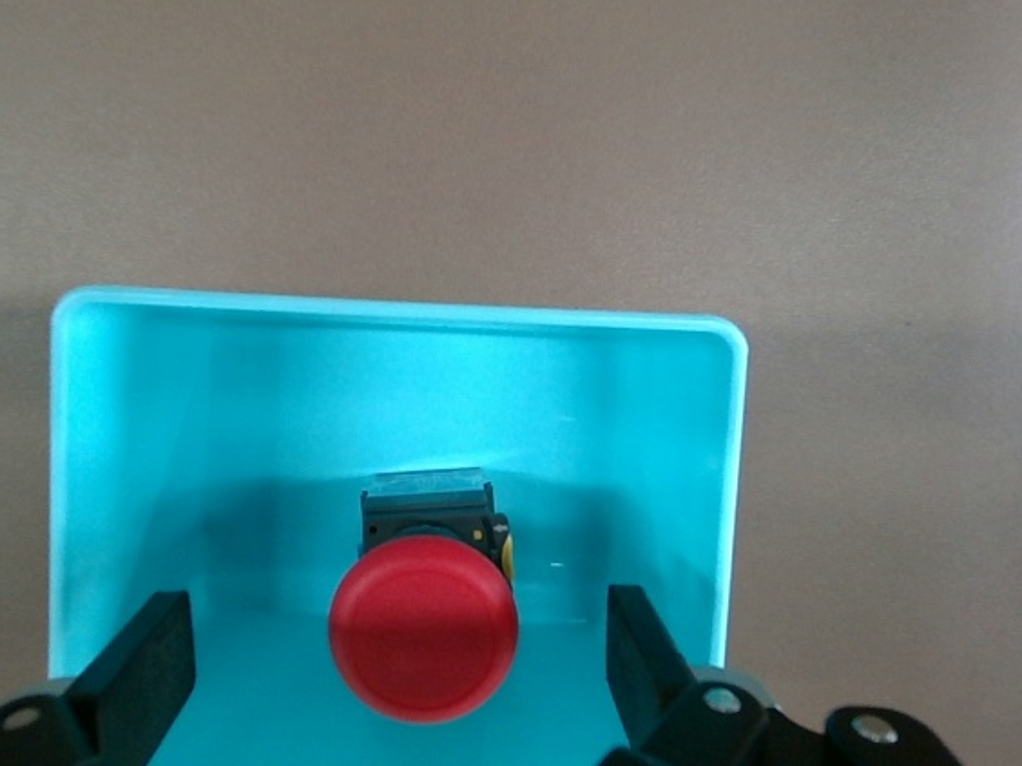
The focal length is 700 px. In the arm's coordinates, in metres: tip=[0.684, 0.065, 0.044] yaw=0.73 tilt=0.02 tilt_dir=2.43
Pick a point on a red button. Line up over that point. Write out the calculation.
Red button: pixel (424, 636)
Going straight down, the gripper lands at: (403, 604)
Gap right in the picture ≈ 0.006 m
Gap up in the picture ≈ 0.005 m (as if seen from straight overhead; perspective puts the point's pixel below the landing spot)
Picture right, in the arm's axes = (cos(yaw), sin(yaw)) = (cos(0.73), sin(0.73)) = (0.745, 0.667)
Picture up, in the arm's axes = (-sin(yaw), cos(yaw)) = (-0.667, 0.745)
Move = gap right × picture right + gap up × picture up = 0.006 × (0.745, 0.667) + 0.005 × (-0.667, 0.745) = (0.001, 0.008) m
New position = tip + move = (0.684, 0.065) + (0.001, 0.008) = (0.685, 0.073) m
Distance to move = √(0.001² + 0.008²) = 0.008 m
Lined up before the move (within 0.02 m)? 0.008 < 0.02, so yes
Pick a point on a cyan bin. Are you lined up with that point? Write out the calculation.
Cyan bin: pixel (404, 312)
Going straight down, the gripper lands at: (403, 604)
Gap right in the picture ≈ 0.003 m
Gap up in the picture ≈ 0.070 m
Picture right, in the arm's axes = (cos(yaw), sin(yaw)) = (cos(0.73), sin(0.73)) = (0.745, 0.667)
Picture up, in the arm's axes = (-sin(yaw), cos(yaw)) = (-0.667, 0.745)
Move = gap right × picture right + gap up × picture up = 0.003 × (0.745, 0.667) + 0.070 × (-0.667, 0.745) = (-0.044, 0.054) m
New position = tip + move = (0.684, 0.065) + (-0.044, 0.054) = (0.640, 0.119) m
Distance to move = √((-0.044)² + 0.054²) = 0.070 m
Lined up (within 0.02 m)? 0.070 ≥ 0.02, so no
